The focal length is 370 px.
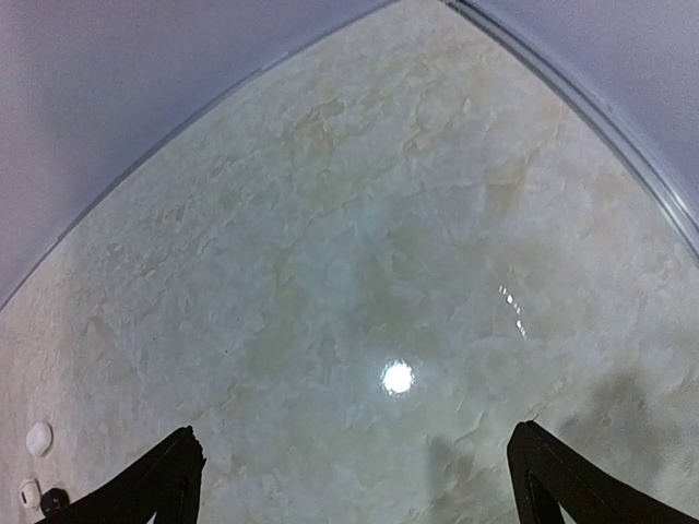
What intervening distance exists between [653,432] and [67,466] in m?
0.599

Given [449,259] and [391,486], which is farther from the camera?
[449,259]

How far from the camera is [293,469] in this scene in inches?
9.51

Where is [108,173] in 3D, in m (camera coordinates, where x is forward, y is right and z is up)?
(0.488, -0.380, 0.137)

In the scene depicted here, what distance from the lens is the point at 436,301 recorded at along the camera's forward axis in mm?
250

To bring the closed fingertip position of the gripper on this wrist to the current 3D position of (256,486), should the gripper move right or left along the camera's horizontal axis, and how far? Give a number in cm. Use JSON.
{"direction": "left", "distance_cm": 7.5}

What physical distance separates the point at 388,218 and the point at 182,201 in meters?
0.246

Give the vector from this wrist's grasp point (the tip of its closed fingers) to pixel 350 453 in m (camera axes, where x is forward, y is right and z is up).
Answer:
(0.140, -0.002, -0.080)

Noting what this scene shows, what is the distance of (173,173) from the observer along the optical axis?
0.420 metres

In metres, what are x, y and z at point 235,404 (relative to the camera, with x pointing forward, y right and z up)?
(0.277, -0.094, -0.117)

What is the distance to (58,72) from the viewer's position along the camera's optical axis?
32.9 centimetres

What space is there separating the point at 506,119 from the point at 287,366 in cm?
26.7

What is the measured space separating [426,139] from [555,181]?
113mm

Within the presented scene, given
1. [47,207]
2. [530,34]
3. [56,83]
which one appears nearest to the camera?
[530,34]

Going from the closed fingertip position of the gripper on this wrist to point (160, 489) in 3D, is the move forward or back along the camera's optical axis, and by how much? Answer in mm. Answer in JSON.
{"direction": "back", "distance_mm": 25}

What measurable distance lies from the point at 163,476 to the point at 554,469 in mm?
92

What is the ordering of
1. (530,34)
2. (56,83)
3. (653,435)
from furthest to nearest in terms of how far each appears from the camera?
(56,83), (530,34), (653,435)

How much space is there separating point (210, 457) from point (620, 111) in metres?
0.464

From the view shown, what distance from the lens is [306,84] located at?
1.266ft

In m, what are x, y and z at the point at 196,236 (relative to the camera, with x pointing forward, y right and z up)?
(0.361, -0.160, 0.025)

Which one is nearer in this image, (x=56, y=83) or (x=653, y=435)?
(x=653, y=435)

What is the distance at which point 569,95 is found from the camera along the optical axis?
27.0 centimetres

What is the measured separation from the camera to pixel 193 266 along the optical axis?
347 millimetres

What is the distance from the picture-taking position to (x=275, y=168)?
352 mm

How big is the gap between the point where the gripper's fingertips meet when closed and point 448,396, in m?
0.149

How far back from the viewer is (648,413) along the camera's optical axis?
169 mm
